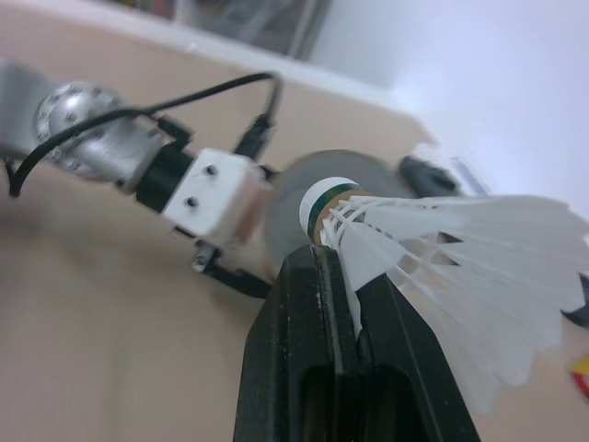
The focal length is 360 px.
Operator: Which is farther from the spot the photo was taken from, point (347, 157) or point (351, 298)? Return JSON.
Robot: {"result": "point (347, 157)"}
Operator: Find the depth of point (431, 341). (in cm) Round it. Return JSON.
Robot: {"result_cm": 6}
Operator: Does point (175, 44) fall at a range of less than 30 cm from the camera? Return JSON.
Robot: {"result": false}
Operator: For point (406, 308) and point (317, 196), which is farther from the camera? Return JSON.
Robot: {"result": "point (317, 196)"}
Operator: how far away is point (106, 345) from the camera in this shot
(in cm) Round it. Return JSON.
Robot: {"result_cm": 22}
Operator: Between point (175, 44) and point (406, 308), how far is it? (in cm) Round it. Return JSON.
Robot: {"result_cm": 61}
Operator: What's the length of the vector from point (106, 345) to point (351, 298)? (in cm) Round it. Return JSON.
Robot: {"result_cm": 21}
